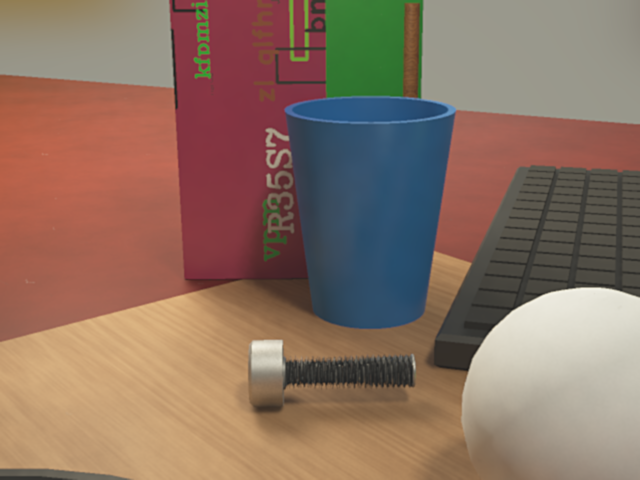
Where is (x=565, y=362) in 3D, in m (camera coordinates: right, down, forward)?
(0.058, 0.029, 0.221)

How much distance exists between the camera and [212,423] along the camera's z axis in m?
0.314

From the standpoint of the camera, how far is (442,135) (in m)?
0.372

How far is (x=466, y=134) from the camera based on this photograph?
80.9 cm

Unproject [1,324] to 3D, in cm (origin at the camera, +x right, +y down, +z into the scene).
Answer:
(-13.6, 3.6, 40.1)

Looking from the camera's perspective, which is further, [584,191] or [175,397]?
[584,191]

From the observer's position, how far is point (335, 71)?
1.712 meters

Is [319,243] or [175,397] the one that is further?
[319,243]

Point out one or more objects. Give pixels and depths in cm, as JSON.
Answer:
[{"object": "bolt", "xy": [283, 373], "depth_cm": 31.9}]

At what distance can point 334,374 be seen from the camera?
12.66 inches

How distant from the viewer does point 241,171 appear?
0.436 meters

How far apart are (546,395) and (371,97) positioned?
0.741 feet

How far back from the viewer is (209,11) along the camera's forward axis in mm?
415

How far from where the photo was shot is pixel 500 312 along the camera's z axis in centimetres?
36.2

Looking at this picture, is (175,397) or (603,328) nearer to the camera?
(603,328)

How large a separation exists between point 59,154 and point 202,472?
50.9 cm

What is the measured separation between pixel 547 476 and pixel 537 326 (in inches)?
1.42

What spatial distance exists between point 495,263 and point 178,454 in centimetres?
18.4
